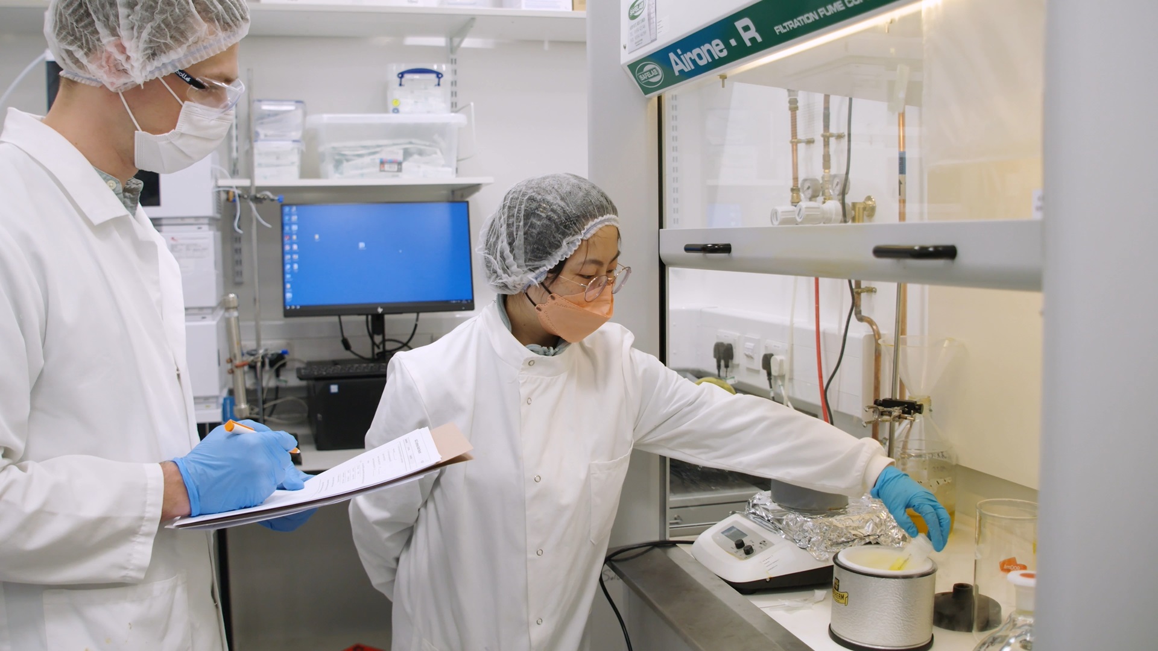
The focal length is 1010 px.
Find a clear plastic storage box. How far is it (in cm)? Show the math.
Location: (387, 145)
Endpoints: (316, 144), (458, 145)
Apparent size = √((458 − 316)² + (145 − 144)²) = 142 px
Physical size ≈ 37.0 cm
Depth = focal length × physical size / apparent size = 1010 × 37.0 / 142 = 263.2 cm
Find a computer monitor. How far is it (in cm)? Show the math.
Location: (376, 257)
Endpoints: (284, 260), (469, 257)
Apparent size = √((469 − 284)² + (260 − 257)²) = 185 px
Physical size ≈ 48.8 cm
Depth = focal length × physical size / apparent size = 1010 × 48.8 / 185 = 266.4 cm
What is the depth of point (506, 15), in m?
2.69
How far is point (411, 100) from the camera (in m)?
2.70
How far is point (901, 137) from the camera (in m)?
1.30
